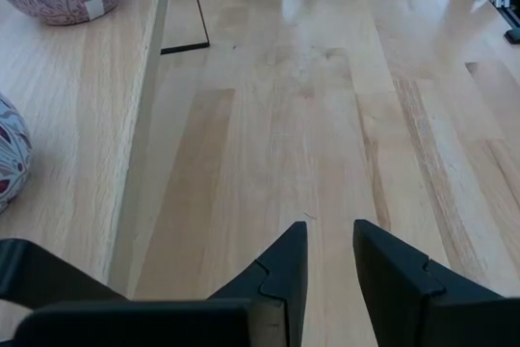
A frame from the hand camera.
I need to center on the small patterned candle cup near <10, 147>. Shift left or right? Answer: Left
Quick one: in the hand's frame, is the small patterned candle cup near <10, 147> up or down from the tool line, and how far? Roughly is fine. Answer: 31mm up
depth from camera for the small patterned candle cup near <10, 147>
Roughly is fine. Answer: About 97mm
